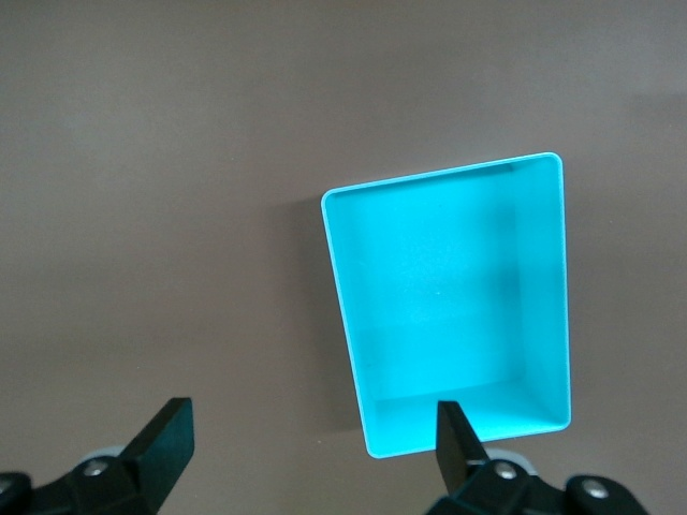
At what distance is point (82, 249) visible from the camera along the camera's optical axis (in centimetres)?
52.3

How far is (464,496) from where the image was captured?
0.094 meters

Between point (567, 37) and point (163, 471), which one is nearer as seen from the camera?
point (163, 471)

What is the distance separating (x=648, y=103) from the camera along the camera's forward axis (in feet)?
1.609

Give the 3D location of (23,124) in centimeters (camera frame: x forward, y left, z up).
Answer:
(48.7, 38.3, 15.9)

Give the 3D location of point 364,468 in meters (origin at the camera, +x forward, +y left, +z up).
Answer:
(0.606, -0.027, -0.307)

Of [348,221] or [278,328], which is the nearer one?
[348,221]

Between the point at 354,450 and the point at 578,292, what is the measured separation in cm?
37.8

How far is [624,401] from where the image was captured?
1.917 feet

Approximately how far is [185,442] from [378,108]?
43.2 centimetres

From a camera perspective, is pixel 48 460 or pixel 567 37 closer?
pixel 567 37

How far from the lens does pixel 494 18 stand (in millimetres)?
467

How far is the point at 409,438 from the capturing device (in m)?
0.506

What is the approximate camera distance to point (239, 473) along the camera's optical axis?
0.606 meters

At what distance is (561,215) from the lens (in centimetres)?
42.5

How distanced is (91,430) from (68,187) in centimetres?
34.3

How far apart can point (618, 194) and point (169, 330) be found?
0.604 meters
